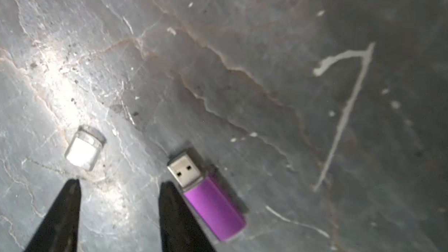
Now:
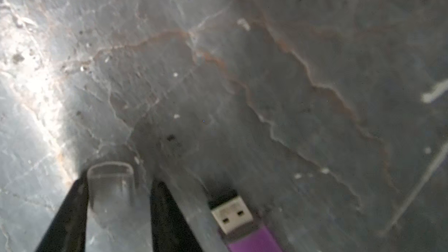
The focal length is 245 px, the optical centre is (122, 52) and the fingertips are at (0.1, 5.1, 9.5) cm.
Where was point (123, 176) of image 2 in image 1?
[105, 145]
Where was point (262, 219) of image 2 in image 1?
[208, 174]
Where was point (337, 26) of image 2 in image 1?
[235, 26]
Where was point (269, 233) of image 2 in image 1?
[214, 184]
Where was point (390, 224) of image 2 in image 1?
[320, 179]
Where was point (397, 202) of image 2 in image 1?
[320, 159]
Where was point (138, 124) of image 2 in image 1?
[111, 105]
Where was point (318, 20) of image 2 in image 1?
[221, 23]
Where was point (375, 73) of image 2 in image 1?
[271, 56]
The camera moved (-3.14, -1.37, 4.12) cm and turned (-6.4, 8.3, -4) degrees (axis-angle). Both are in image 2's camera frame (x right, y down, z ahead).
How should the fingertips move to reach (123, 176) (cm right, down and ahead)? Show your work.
Match in image 1: (105, 145)
Lens distortion: small
Corrected for the turn = (105, 145) rotated by (6.4, -8.3, 4) degrees = (64, 114)
Parallax in y = 114 - 176 = -62 px
Pixels from centre = 114 - 52 = 62 px
Depth = (focal length · move down - pixels from centre · move ahead) / parallax = (245 · (-1.37) - 62 · 4.12) / (-62) = (-335.65 - 255.44) / (-62) = -591.09 / (-62) = 9.5 cm
Right of the camera ≈ 0.0 cm
Down from the camera ≈ 4.5 cm
Offset = (right, down, depth) - fingertips = (0.0, 4.5, 9.5) - (0.1, 5.1, 9.5) = (-0.1, -0.6, 0.0) cm
Between the fingers? yes
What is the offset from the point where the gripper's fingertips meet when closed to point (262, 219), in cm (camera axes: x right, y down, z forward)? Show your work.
Match in image 1: (208, 174)
Lens distortion: small
Corrected for the turn = (208, 174) rotated by (6.4, -8.3, 4) degrees = (160, 142)
Parallax in x = 160 - 262 = -102 px
Pixels from centre = 160 - 122 = 38 px
Depth = (focal length · move right - pixels from centre · move ahead) / parallax = (245 · (-3.14) - 38 · 4.12) / (-102) = (-769.3 - 156.56) / (-102) = -925.86 / (-102) = 9.1 cm
Right of the camera ≈ 5.2 cm
Down from the camera ≈ 5.8 cm
Offset = (right, down, depth) - fingertips = (5.2, 5.8, 9.1) - (0.1, 5.1, 9.5) = (5.1, 0.7, -0.4) cm
Between the fingers? no
